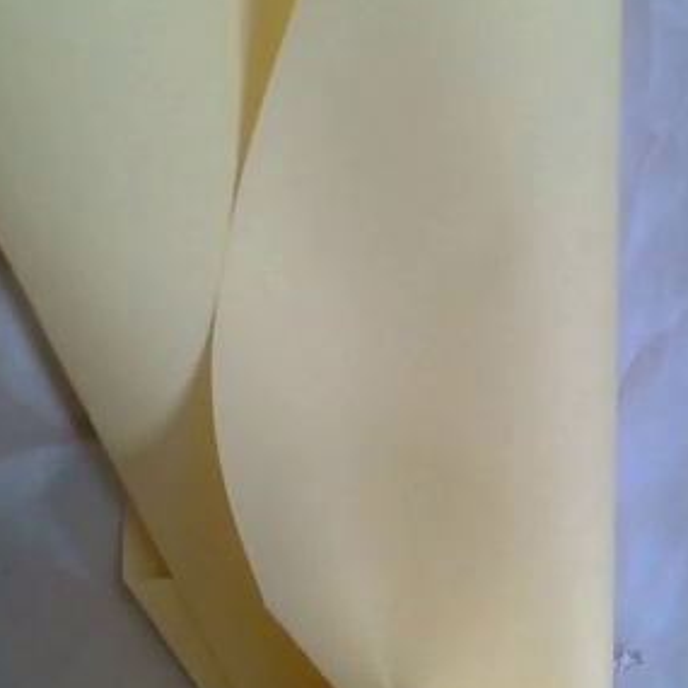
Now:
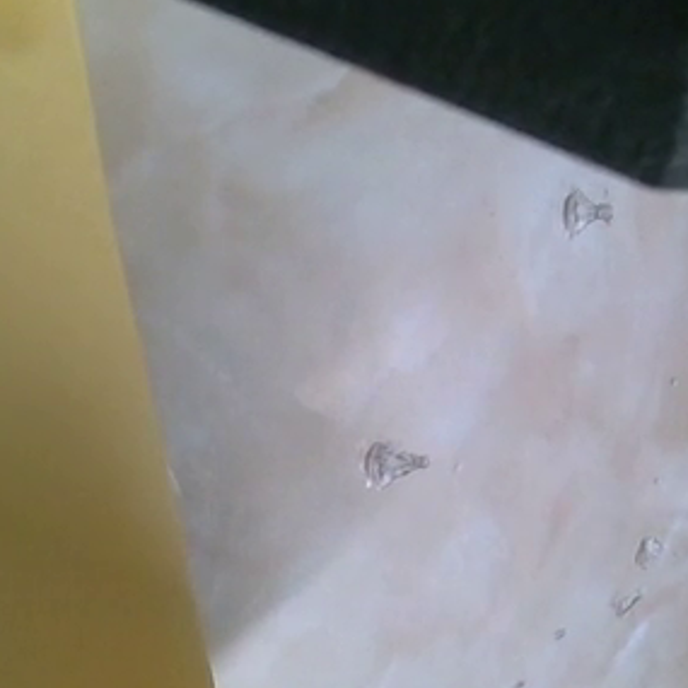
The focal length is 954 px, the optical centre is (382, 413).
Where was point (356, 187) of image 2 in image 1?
[622, 456]
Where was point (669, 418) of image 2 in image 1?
out of view
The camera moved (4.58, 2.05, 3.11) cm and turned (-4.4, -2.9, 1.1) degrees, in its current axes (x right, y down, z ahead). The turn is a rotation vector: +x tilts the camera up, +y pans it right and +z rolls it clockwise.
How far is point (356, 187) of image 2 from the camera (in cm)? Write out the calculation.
Same point in image 1: (622, 456)
Lens distortion: small
Without the rotation = (622, 456) rotated by (4.4, 2.9, -1.1) degrees = (674, 378)
Shift in x = 674 - 356 = 318 px
Pixels from centre = 674 - 382 = 292 px
Depth = (focal length · move right - pixels from centre · move ahead) / shift = (954 · 4.58 - 292 · 3.11) / 318 = (4369.32 - 908.12) / 318 = 3461.2 / 318 = 10.9 cm
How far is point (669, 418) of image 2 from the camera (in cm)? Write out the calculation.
Same point in image 1: out of view, so can't triangulate
Depth ≈ 18.0 cm
